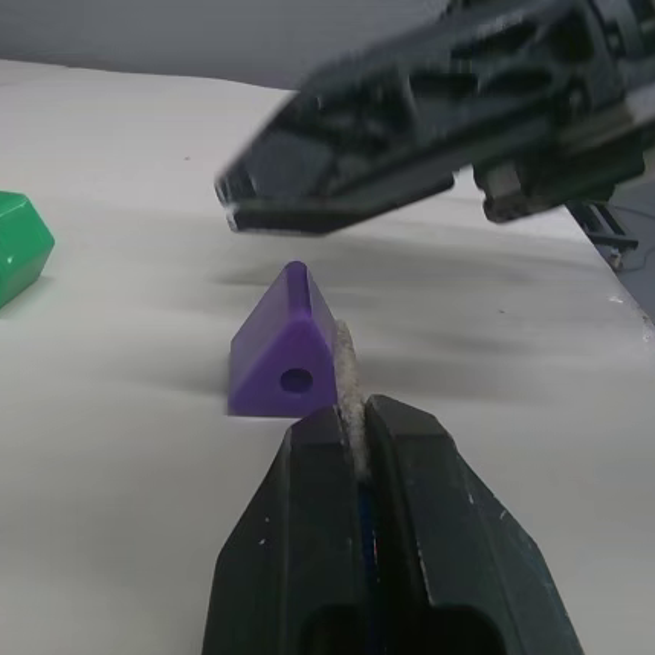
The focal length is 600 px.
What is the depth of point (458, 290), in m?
0.216
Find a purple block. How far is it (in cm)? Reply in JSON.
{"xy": [287, 342], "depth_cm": 13.5}
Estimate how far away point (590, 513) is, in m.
0.130
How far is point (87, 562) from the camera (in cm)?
10.8
